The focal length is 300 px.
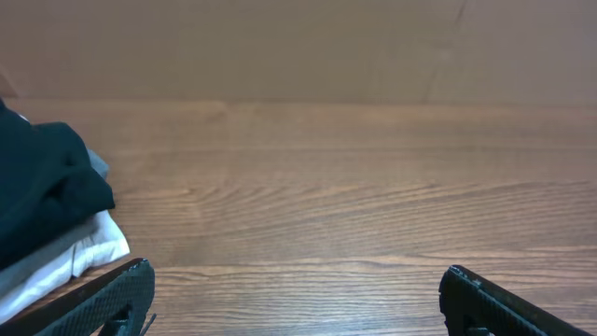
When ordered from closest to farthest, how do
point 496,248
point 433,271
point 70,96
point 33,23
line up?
point 433,271, point 496,248, point 33,23, point 70,96

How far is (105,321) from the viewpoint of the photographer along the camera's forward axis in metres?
0.074

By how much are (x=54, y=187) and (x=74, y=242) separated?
0.071m

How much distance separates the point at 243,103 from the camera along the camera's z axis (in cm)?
61.2

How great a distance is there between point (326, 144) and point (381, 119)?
0.149m

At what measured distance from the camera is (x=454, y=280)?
0.088 m

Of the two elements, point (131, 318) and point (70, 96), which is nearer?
point (131, 318)

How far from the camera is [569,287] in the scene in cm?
34.7

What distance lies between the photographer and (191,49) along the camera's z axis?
53.7 centimetres

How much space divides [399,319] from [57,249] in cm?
33.9

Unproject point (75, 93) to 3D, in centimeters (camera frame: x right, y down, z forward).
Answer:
(-42.9, -14.3, 57.3)

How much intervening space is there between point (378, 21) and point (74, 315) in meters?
0.588

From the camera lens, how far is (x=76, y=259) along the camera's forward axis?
0.296m

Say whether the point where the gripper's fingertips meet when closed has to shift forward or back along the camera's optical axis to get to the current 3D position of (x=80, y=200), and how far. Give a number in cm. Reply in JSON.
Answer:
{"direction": "forward", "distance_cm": 17.6}

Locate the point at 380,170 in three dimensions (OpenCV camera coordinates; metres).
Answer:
(0.128, 0.003, 0.483)

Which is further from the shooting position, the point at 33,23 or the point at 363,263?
the point at 33,23

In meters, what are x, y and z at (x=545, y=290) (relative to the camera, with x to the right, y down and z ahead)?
(0.281, 0.139, 0.342)

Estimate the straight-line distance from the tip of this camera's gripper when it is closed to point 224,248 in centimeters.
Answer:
27.9

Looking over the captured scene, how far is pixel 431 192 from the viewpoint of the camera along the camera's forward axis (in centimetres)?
45.2

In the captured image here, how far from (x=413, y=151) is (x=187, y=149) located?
382 mm

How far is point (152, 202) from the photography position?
0.400 meters

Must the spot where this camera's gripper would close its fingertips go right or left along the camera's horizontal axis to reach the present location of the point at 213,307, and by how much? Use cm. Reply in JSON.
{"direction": "left", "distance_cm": 8.5}

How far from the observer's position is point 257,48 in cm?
54.8

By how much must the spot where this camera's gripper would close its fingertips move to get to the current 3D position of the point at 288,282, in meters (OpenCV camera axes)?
(-0.011, 0.089, 0.233)

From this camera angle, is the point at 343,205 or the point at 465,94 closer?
the point at 343,205

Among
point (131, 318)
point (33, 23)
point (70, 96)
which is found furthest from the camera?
point (70, 96)

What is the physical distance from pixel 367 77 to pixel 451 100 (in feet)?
0.682
